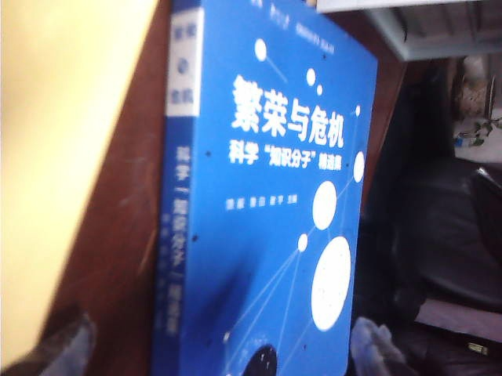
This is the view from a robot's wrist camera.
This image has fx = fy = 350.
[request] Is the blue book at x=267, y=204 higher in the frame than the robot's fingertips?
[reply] Yes.
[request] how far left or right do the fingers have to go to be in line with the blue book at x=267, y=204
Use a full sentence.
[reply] Compared with the fingertips, the blue book at x=267, y=204 sits off to the side by 1.3 cm right.
